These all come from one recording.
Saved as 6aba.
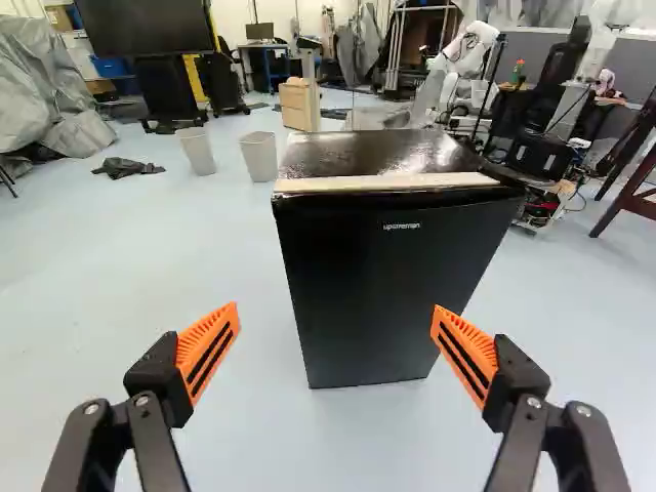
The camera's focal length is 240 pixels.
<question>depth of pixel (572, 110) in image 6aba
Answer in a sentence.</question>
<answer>The camera is separated from pixel (572, 110) in image 6aba by 4.8 ft.</answer>
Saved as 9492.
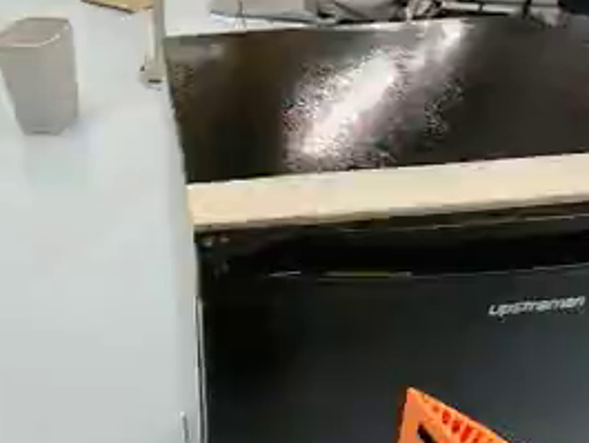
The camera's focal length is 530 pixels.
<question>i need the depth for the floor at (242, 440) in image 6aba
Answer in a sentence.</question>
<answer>The floor at (242, 440) in image 6aba lies at roughly 2.6 ft from the camera.</answer>
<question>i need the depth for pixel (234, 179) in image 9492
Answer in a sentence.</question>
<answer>The picture puts pixel (234, 179) in image 9492 at a depth of 1.3 ft.</answer>
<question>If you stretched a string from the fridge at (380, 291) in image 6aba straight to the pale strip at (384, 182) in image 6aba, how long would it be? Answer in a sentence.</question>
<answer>The distance from the fridge at (380, 291) in image 6aba to the pale strip at (384, 182) in image 6aba is 0.9 ft.</answer>
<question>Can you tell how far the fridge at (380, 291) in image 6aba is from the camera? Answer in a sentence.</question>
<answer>From the look of it, the fridge at (380, 291) in image 6aba is 2.0 ft from the camera.</answer>
